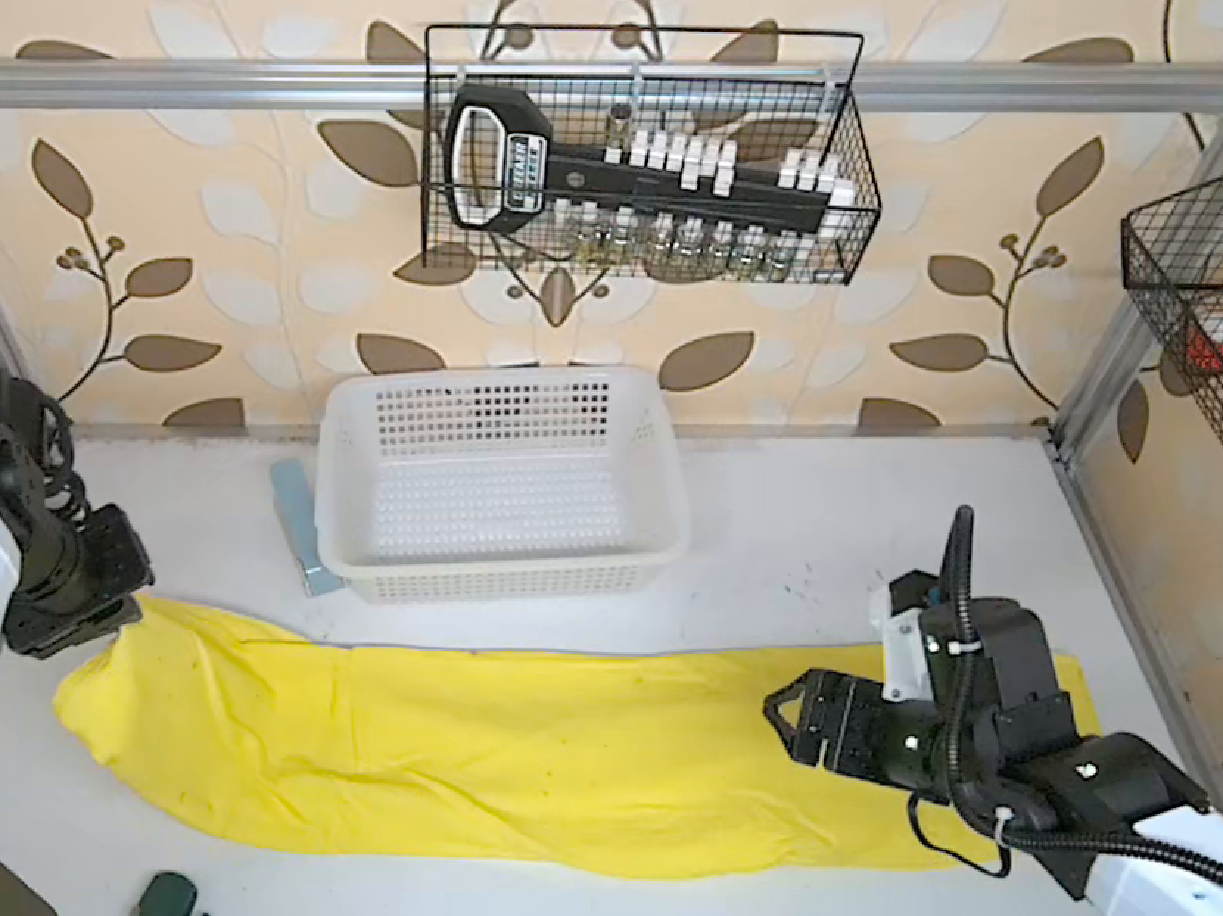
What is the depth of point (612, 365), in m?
1.192
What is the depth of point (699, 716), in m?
0.990
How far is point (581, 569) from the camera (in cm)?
101.8
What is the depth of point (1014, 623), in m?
0.612
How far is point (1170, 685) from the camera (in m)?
1.080
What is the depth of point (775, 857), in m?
0.878
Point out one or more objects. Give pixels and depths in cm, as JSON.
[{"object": "white perforated plastic basket", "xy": [429, 483], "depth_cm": 119.0}]
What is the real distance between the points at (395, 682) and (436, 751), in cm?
8.1
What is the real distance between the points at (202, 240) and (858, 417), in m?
0.754
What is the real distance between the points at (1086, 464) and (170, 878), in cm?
109.1
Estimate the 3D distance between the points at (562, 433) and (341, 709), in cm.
40.0
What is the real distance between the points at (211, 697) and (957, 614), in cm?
57.8
